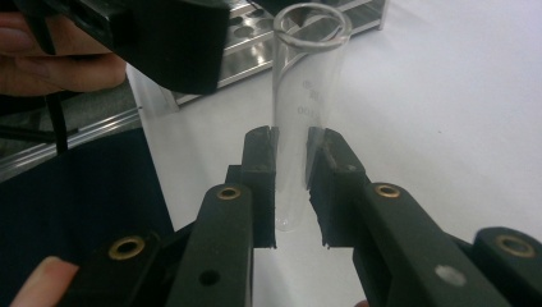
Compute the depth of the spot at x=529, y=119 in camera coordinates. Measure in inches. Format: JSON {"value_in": 8.5}
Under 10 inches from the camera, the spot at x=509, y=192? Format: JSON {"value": true}
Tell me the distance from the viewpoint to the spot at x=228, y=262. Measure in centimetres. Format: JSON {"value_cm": 5.2}
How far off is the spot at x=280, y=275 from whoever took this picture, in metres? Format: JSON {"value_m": 0.166}
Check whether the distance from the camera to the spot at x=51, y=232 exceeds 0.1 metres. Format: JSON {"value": true}
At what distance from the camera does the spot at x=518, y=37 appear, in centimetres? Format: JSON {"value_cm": 27.5}
